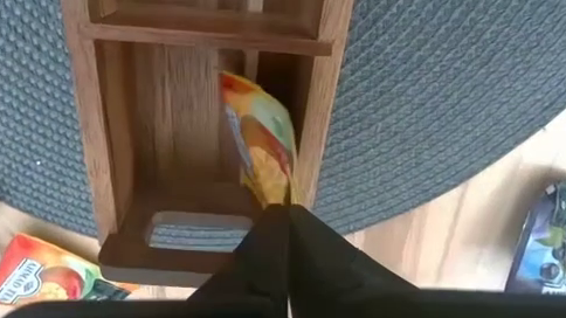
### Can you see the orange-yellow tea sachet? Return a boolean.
true

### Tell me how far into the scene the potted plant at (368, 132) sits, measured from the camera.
not in frame

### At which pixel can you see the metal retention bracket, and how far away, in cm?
metal retention bracket not found

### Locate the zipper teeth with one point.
no zipper teeth in view

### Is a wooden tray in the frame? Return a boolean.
true

